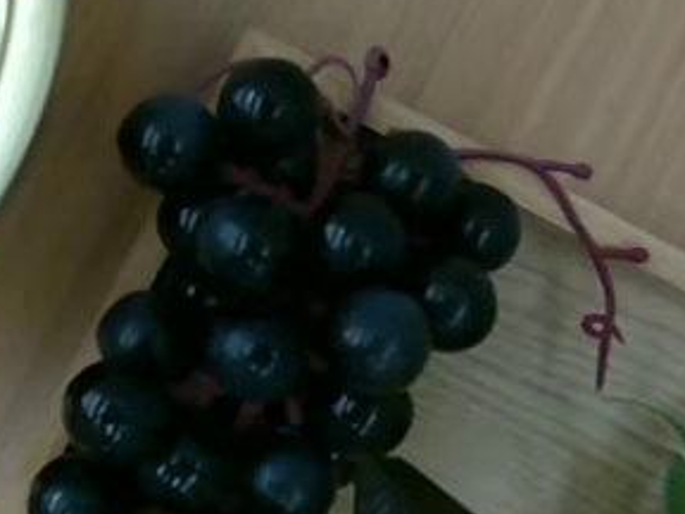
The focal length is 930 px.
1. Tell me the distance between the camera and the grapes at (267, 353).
~18.0 centimetres
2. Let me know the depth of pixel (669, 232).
~24.6 centimetres
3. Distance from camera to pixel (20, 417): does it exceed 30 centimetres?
No
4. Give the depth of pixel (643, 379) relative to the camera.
~23.7 centimetres
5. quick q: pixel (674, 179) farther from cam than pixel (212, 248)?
Yes
